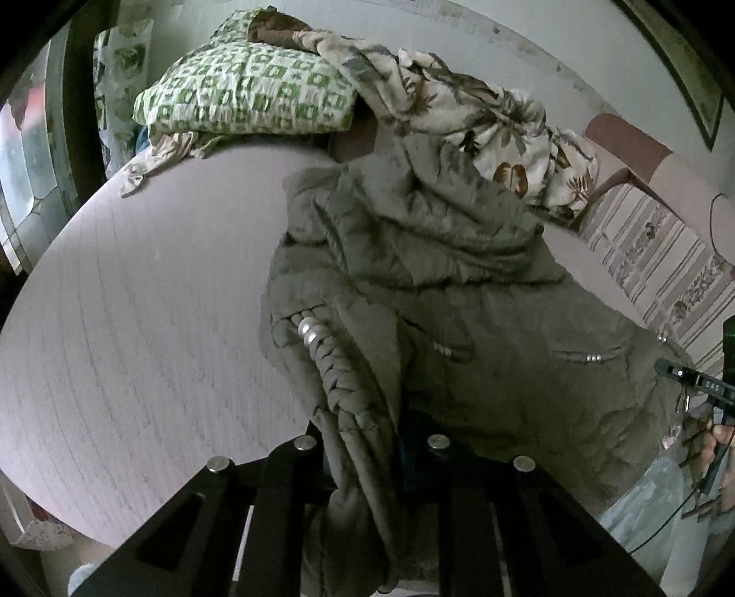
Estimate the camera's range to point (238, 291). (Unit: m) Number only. 0.275
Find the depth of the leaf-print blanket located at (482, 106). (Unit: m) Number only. 0.566
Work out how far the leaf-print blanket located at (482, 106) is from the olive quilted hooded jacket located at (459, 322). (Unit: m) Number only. 0.679
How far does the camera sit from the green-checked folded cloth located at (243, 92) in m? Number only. 0.390
